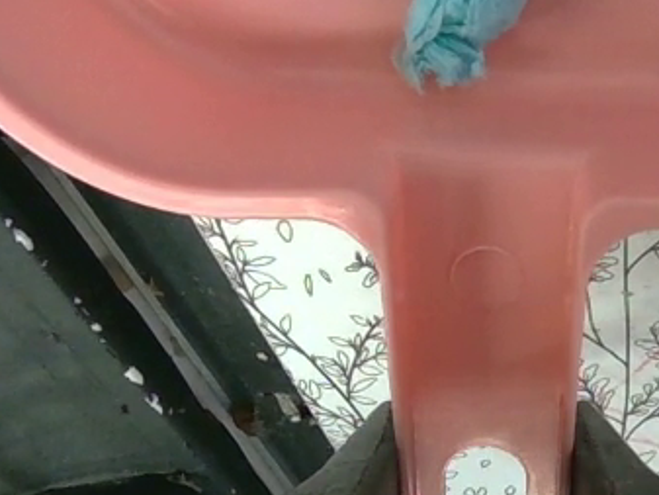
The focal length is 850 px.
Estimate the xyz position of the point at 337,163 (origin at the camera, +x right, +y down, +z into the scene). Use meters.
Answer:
(0.001, -0.011, 0.114)

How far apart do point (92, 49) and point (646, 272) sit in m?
0.104

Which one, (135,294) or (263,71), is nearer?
(263,71)

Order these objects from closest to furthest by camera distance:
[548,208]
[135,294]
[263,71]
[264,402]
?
[548,208]
[263,71]
[135,294]
[264,402]

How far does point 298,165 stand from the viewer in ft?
0.376

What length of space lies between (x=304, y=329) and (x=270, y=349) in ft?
0.066

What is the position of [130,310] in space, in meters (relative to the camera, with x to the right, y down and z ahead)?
(-0.043, 0.014, 0.199)

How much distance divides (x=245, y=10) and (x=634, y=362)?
0.348 ft

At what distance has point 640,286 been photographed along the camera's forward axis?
160 millimetres

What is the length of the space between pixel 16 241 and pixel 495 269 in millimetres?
108

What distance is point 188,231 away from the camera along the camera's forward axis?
0.178 meters

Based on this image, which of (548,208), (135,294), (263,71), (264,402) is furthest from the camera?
(264,402)

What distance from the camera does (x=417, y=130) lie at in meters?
0.115

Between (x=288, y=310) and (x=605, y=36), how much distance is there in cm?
9.0

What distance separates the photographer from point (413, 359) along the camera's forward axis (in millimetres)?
115

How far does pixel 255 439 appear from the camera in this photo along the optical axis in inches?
9.04

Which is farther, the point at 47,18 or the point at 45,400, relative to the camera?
the point at 45,400

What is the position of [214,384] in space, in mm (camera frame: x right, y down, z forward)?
(-28, 34, 218)

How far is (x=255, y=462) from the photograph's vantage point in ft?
0.768

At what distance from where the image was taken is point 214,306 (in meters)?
0.195

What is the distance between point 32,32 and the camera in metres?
0.117

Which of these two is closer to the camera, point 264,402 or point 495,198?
point 495,198

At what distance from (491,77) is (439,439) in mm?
52
